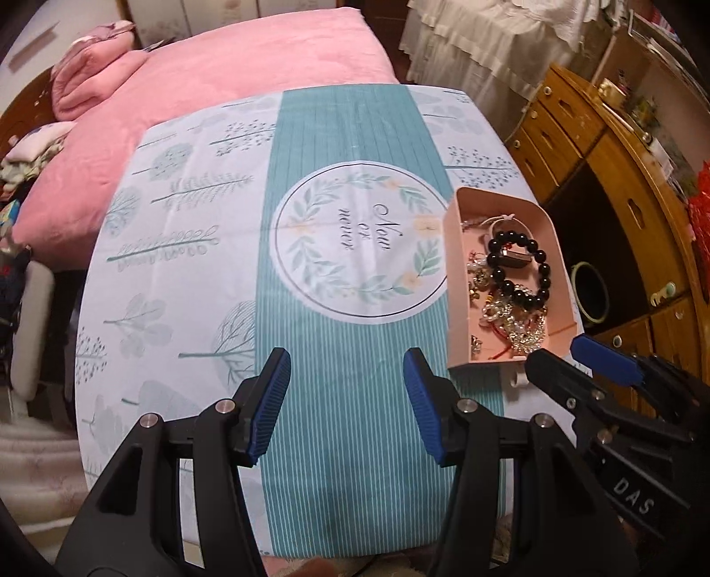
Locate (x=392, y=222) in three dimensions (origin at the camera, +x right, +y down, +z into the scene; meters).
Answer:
(0.048, -0.063, 0.295)

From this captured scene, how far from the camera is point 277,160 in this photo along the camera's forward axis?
1.095 feet

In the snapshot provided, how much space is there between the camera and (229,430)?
0.070m

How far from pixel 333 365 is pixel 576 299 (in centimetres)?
95.2

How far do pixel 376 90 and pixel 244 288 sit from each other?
0.417 meters

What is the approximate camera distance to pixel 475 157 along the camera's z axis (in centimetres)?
34.6

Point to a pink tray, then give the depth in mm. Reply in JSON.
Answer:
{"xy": [454, 283], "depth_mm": 249}

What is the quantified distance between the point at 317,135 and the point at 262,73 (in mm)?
632

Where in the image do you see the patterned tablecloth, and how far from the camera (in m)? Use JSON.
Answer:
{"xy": [346, 132], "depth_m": 0.357}

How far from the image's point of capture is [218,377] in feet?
0.746

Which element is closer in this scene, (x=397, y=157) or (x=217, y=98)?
(x=397, y=157)

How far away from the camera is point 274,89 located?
0.628m

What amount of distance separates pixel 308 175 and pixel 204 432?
31.2 cm

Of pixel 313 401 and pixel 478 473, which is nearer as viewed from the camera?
pixel 478 473

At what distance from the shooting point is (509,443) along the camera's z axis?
62mm

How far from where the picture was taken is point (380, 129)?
362 mm

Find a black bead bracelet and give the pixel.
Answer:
[544,270]

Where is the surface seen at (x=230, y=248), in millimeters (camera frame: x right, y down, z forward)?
(-131, -34, 281)

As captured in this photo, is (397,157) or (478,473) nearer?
(478,473)

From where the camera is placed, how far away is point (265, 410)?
84mm
